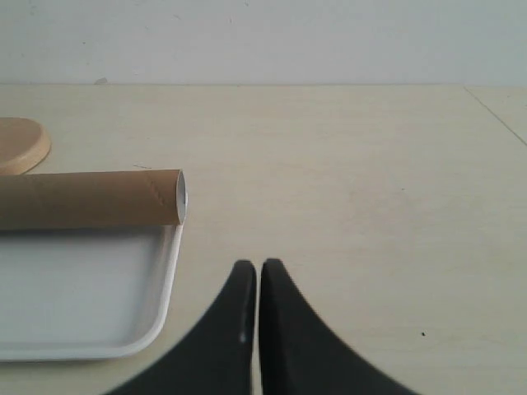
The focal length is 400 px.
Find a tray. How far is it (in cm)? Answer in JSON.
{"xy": [85, 292], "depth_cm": 32.8}
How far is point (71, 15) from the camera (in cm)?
58.8
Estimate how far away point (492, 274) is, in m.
0.350
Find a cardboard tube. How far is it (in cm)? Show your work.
Position in the image: (68, 201)
Opposite edges: (91, 173), (93, 226)
Apparent size = √((93 − 91)² + (226 − 173)²) = 53 px
Actual size ≈ 4.7 cm
Distance from the camera = focal length × actual size ÷ apparent size = 400 × 4.7 ÷ 53 = 35.5 cm
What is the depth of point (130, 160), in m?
0.481
